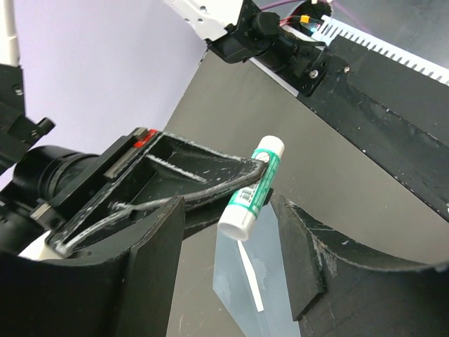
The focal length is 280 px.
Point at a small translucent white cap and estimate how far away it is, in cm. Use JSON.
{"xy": [236, 224], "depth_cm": 15.0}
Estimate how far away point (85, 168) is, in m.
0.176
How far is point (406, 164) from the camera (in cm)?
32.9
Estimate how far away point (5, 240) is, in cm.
19.1
